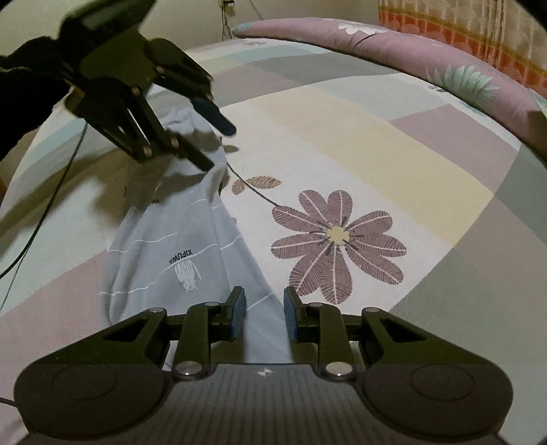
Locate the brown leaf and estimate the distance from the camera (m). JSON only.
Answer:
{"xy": [256, 183], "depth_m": 0.233}

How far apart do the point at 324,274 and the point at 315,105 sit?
0.903ft

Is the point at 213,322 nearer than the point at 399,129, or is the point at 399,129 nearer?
the point at 213,322

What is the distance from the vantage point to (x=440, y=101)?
36.0 cm

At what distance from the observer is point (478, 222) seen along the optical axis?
17.9 cm

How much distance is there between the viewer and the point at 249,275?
0.545 ft

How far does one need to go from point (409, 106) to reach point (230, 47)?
746 mm

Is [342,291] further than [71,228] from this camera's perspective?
No

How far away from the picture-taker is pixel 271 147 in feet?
0.89

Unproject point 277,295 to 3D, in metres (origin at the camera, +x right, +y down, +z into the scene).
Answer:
(0.007, 0.038, 0.162)

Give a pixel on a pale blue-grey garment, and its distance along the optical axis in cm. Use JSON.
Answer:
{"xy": [191, 246], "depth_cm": 17.1}

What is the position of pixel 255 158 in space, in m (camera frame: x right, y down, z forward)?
(-0.012, -0.081, 0.259)

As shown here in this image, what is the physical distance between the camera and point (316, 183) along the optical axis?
0.23 meters

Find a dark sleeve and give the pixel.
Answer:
(19, 92)

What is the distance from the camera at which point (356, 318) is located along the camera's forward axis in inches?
3.57

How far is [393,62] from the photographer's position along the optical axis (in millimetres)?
482

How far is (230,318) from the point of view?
0.09 meters

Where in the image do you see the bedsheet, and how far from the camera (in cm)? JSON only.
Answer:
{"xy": [376, 137], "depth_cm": 27.1}

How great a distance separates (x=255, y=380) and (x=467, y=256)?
7.84 inches

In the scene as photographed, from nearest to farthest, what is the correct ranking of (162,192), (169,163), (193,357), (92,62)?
(193,357), (92,62), (162,192), (169,163)

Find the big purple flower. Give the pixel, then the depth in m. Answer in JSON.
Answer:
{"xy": [337, 236], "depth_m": 0.188}

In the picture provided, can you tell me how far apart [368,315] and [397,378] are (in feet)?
0.12
